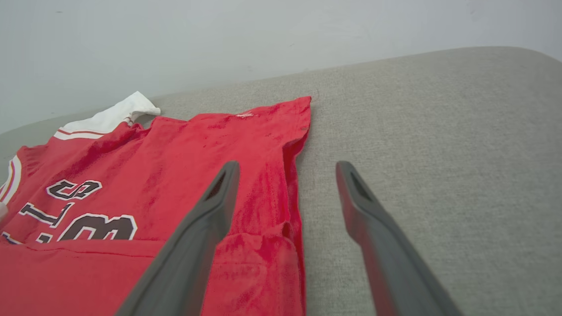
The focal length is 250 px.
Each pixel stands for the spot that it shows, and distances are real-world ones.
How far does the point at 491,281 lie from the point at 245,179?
17.9 cm

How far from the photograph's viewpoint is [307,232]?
0.173 meters

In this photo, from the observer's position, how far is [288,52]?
539mm

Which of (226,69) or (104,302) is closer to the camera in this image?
(104,302)

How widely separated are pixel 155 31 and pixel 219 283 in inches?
22.45

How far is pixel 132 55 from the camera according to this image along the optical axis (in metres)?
0.572

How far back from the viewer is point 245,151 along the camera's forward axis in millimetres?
241

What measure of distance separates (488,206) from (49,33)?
857 mm

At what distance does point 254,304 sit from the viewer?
14.4 centimetres

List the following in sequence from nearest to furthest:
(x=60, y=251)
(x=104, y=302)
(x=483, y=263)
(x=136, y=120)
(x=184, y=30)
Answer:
(x=483, y=263), (x=104, y=302), (x=60, y=251), (x=136, y=120), (x=184, y=30)

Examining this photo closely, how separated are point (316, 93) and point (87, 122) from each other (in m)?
0.365

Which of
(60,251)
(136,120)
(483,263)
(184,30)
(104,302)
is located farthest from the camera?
(184,30)

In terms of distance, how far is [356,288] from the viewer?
0.144m

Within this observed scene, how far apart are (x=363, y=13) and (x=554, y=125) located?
1.271ft

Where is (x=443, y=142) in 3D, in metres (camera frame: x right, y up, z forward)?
(0.141, 0.013, 0.205)

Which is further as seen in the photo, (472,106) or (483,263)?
(472,106)

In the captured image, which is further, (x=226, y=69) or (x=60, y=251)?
(x=226, y=69)

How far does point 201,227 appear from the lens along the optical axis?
0.242 ft

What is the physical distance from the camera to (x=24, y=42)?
0.568 metres

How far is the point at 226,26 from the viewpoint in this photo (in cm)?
51.1

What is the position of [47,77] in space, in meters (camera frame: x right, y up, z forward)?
(-0.632, 0.217, 0.636)

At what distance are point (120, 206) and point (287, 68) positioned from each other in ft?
1.492

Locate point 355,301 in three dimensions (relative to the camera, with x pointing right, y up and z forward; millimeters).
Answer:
(44, -84, 140)
